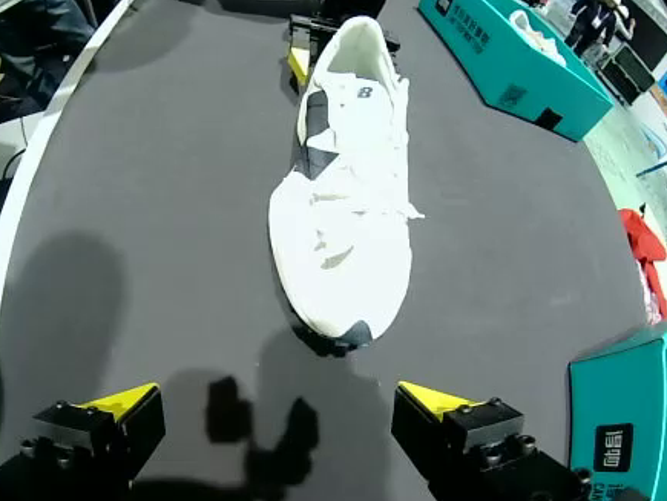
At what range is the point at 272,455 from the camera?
20.5 cm

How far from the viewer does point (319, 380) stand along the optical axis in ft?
0.778

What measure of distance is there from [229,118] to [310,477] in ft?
1.154

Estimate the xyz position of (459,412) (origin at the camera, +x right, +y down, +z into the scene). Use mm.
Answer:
(37, 43, 78)

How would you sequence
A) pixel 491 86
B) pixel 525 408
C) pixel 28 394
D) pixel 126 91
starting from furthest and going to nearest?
1. pixel 491 86
2. pixel 126 91
3. pixel 525 408
4. pixel 28 394

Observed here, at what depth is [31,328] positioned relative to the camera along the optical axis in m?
0.186

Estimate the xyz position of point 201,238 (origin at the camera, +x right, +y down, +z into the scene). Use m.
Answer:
(-0.111, -0.011, 0.260)

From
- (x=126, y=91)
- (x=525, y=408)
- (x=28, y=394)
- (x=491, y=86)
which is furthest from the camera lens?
(x=491, y=86)

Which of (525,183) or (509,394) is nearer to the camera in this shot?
(509,394)

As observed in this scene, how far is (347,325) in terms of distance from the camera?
0.677 feet

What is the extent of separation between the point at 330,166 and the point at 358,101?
0.075 meters

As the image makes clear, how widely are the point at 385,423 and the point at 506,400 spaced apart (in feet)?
0.452

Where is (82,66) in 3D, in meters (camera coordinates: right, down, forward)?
(-0.362, -0.298, 0.326)

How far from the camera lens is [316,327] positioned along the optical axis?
214 millimetres

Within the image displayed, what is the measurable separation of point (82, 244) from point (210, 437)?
20.5cm

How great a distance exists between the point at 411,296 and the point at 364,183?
114 millimetres

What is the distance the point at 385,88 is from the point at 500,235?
0.206 m

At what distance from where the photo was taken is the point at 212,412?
0.680 ft

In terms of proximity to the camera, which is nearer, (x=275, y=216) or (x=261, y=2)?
(x=275, y=216)

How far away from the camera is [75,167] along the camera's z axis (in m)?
0.257

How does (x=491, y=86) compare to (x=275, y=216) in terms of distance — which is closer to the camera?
(x=275, y=216)

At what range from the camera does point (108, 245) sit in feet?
0.773

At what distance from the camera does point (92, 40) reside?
36.5 cm
